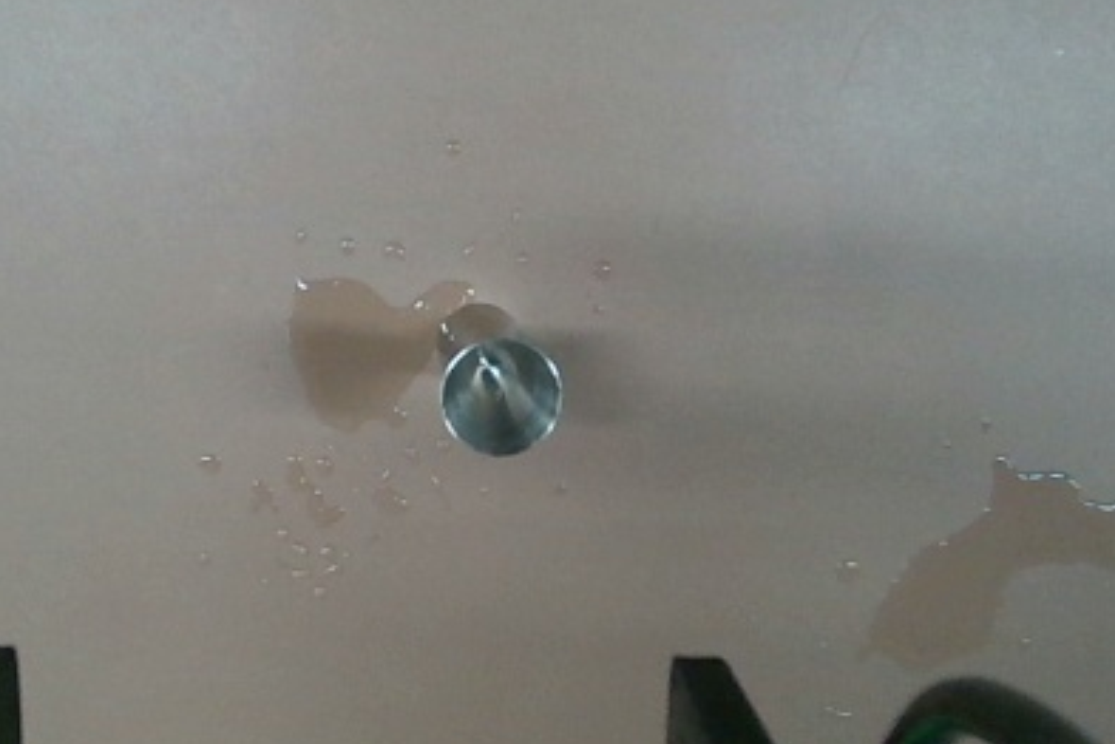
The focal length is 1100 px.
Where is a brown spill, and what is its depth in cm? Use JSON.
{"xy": [364, 347], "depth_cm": 54.7}
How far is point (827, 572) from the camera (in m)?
0.57
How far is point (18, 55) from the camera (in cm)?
51.9
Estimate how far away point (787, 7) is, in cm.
53.2
